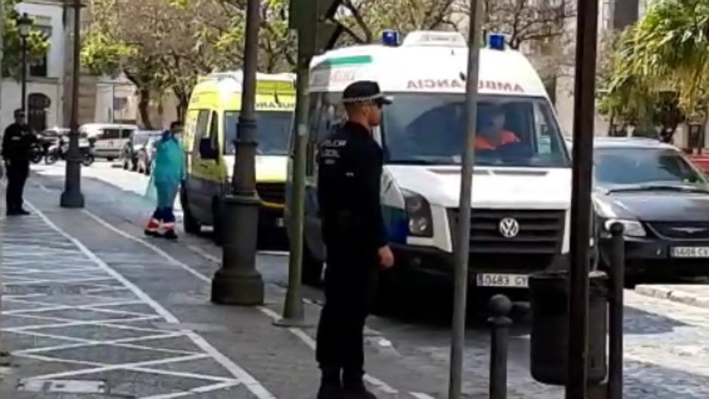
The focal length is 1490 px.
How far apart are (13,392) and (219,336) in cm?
294

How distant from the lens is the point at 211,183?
21688 millimetres

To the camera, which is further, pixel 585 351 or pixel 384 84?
pixel 384 84

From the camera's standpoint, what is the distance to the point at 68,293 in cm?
1426

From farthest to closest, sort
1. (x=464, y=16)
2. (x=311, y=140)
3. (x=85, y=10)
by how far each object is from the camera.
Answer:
1. (x=85, y=10)
2. (x=464, y=16)
3. (x=311, y=140)

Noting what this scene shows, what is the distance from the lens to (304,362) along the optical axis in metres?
10.7

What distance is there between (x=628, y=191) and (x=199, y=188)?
7441 millimetres

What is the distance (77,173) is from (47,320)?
53.8 feet

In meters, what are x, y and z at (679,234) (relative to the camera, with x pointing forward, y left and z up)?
(16.64, -3.62, -0.39)

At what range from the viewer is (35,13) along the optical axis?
77312 millimetres

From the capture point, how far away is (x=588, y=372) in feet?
22.4

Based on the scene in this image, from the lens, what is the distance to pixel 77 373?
971 cm

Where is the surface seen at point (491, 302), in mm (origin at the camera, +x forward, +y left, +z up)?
(7316, -670, -502)

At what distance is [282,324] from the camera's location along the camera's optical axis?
41.0ft

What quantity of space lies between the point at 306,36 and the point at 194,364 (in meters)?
3.26

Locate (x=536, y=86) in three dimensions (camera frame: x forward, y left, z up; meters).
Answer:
(14.55, -1.77, 1.10)

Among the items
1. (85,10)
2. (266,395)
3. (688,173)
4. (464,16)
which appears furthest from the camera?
(85,10)

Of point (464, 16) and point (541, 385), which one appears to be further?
point (464, 16)

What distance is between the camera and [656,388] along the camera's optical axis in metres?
10.3

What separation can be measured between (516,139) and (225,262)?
9.77 feet

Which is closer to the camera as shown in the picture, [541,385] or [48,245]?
[541,385]

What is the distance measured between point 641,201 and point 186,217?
29.3 feet

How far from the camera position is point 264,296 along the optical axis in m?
14.4
